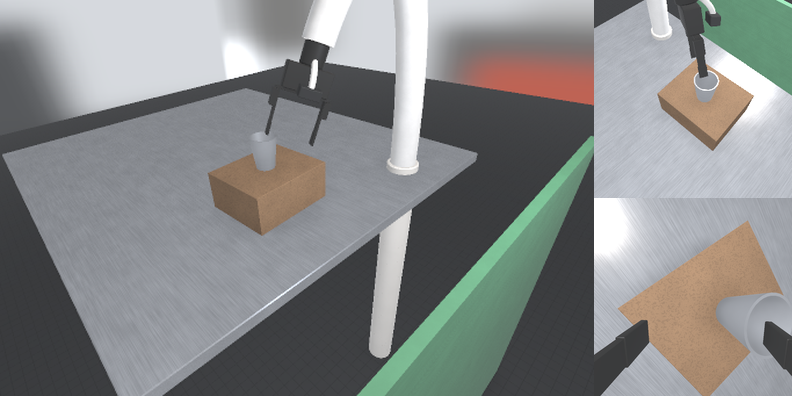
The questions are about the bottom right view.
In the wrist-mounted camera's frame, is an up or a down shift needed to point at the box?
Up, as the camera sees it.
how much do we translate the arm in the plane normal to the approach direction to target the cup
You'd go 0.074m right and 0.004m up.
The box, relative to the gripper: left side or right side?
Left, I think.
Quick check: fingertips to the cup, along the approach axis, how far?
Something like 0.050m.
